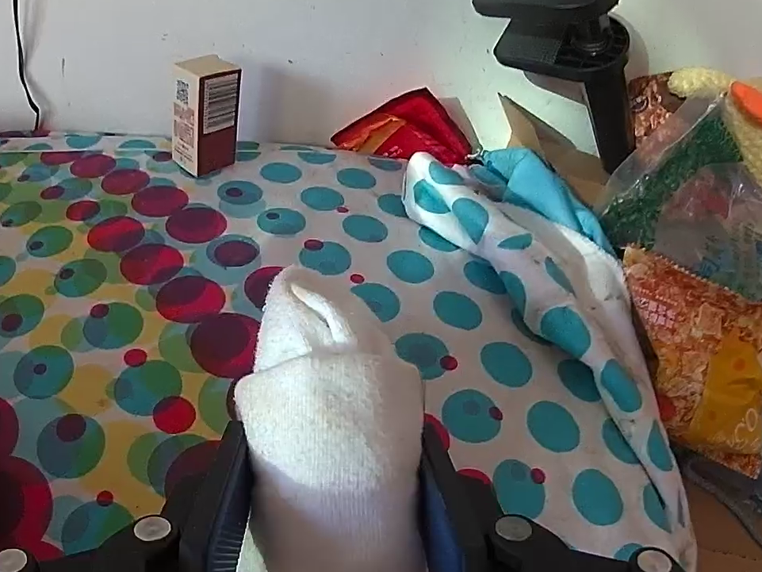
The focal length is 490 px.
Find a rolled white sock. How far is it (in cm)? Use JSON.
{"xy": [335, 432], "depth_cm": 9.5}
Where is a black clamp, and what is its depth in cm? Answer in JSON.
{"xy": [563, 11], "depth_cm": 18.2}
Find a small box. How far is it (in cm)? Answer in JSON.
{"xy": [205, 117], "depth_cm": 23.7}
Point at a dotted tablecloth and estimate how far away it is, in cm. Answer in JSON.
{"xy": [143, 282], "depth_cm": 19.7}
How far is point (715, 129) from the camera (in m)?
0.212
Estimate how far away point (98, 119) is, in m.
0.281
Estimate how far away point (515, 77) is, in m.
0.289
